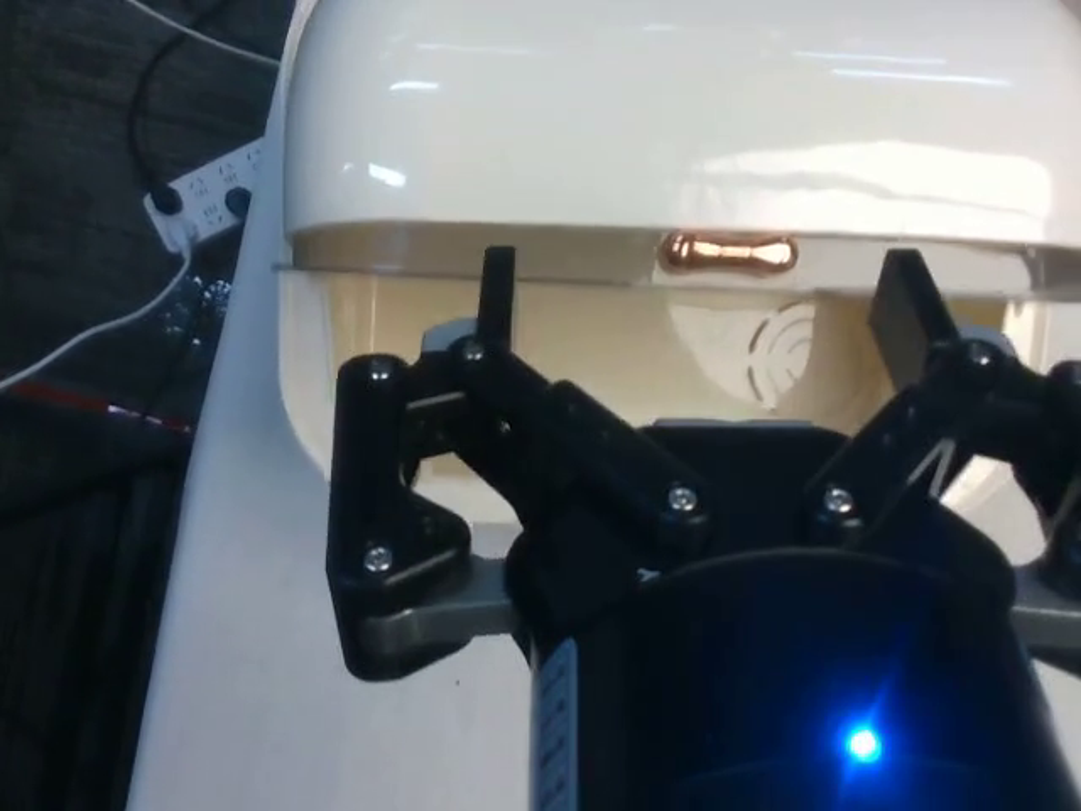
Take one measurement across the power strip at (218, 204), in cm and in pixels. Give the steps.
True size ≈ 8.5 cm
Endpoints: (200, 169), (230, 228)
Size in pixels = √((230 - 200)² + (228 - 169)²) = 66 px
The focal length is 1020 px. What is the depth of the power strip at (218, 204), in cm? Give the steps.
Depth = focal length · true size / size in pixels = 1020 · 8.5 / 66 = 131.4 cm
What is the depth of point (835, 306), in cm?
60.4
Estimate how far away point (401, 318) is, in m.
0.605
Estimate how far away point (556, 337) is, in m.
0.608
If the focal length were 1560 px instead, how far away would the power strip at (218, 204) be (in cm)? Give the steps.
Depth = focal length · true size / size in pixels = 1560 · 8.5 / 66 = 200.9 cm
